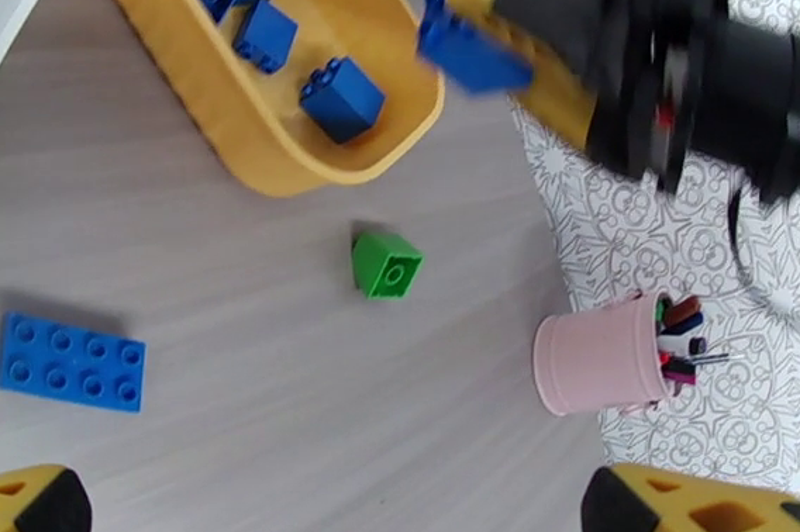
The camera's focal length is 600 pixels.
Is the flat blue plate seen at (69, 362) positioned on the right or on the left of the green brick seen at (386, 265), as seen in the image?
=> Left.
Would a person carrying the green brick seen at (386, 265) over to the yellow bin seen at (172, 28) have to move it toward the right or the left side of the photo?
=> Left.
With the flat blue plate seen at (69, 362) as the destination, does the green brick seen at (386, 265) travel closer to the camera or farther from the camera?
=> Closer.
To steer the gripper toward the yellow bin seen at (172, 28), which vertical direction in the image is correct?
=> Up.
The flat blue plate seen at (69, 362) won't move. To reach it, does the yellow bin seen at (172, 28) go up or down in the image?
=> Down.
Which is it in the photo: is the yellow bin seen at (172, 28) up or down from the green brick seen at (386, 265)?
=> Up.
